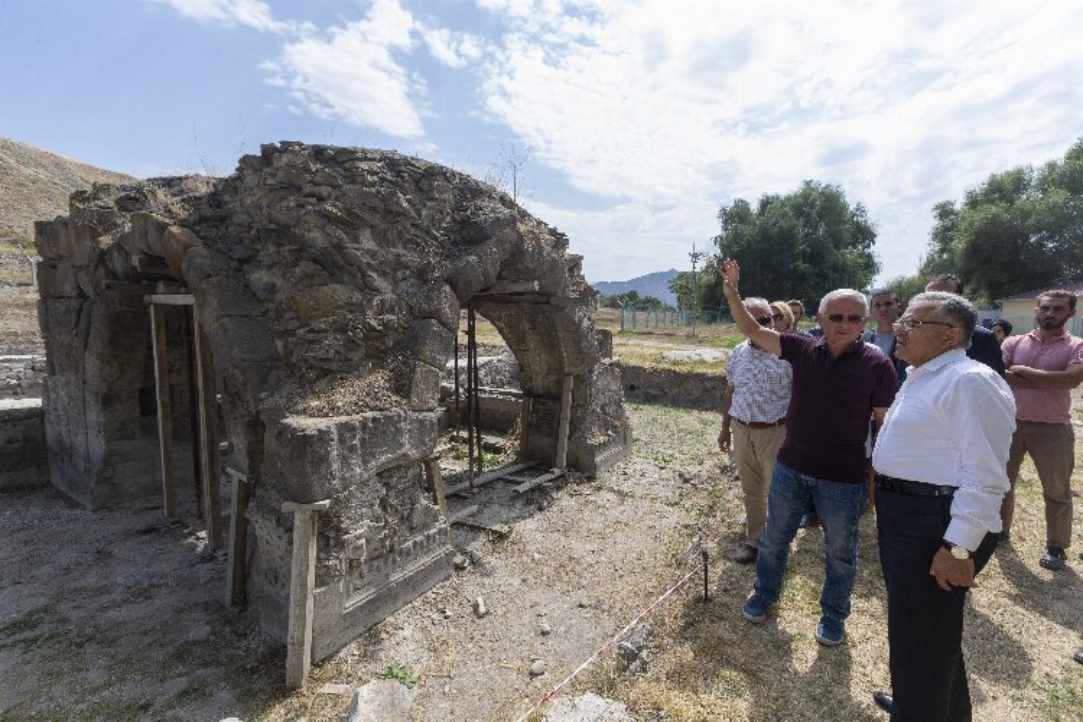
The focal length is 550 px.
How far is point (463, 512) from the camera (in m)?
5.701
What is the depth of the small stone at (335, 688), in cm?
331.8
